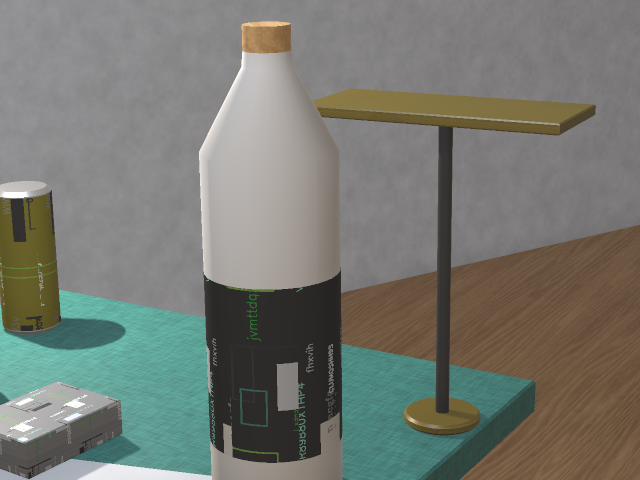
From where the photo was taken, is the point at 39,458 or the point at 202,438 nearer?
the point at 39,458

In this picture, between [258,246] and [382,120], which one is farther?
[382,120]

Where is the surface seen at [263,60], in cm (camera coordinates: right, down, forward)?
(-3.4, -10.8, 77.3)

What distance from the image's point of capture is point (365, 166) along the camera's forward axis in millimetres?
3837

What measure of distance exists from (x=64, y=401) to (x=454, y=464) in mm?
289

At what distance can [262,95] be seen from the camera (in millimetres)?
771

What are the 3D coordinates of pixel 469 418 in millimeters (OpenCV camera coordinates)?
(112, 133, 958)

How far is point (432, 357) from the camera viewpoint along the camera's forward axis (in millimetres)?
3348

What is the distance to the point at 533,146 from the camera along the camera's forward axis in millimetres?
4219

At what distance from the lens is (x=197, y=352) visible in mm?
1124

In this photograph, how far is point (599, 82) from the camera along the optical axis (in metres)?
4.33

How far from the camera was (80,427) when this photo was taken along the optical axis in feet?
3.01

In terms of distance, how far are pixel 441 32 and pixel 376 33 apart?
24.7cm

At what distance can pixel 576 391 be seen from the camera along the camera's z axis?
122.52 inches

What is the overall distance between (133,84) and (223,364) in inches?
102.94

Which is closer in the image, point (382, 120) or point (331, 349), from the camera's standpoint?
point (331, 349)

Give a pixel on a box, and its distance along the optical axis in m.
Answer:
(54, 427), 0.901 m

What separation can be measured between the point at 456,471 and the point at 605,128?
11.868ft
